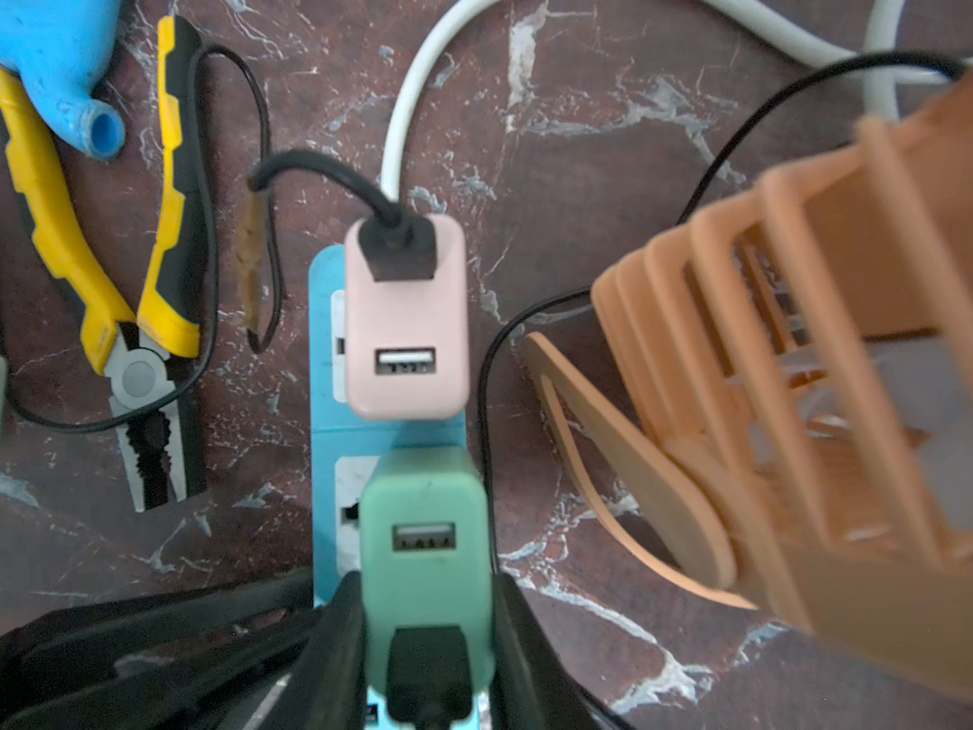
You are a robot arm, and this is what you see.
**Teleop here, how wide is the black plug @ <398, 247> so I can set the jaws?**
about 1.4 centimeters

